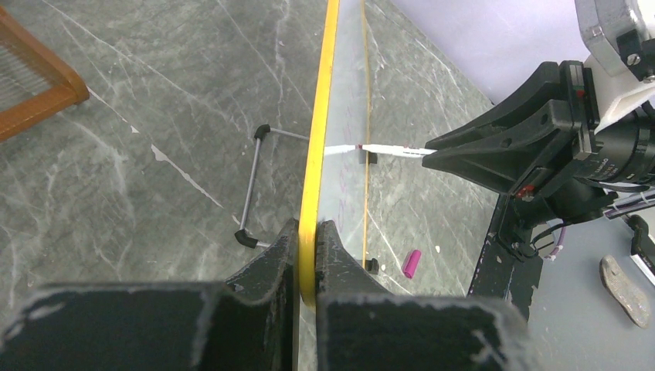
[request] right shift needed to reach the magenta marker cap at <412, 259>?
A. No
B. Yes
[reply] B
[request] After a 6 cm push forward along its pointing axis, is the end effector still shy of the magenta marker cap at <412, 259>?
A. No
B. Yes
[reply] B
